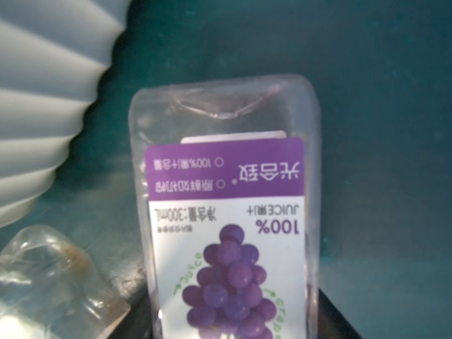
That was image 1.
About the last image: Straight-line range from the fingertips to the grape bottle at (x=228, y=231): 0.044 meters.
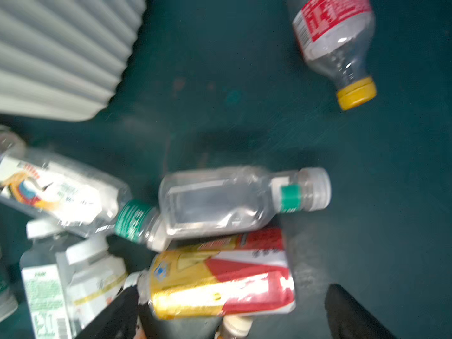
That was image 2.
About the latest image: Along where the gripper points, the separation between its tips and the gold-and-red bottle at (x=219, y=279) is 0.072 meters.
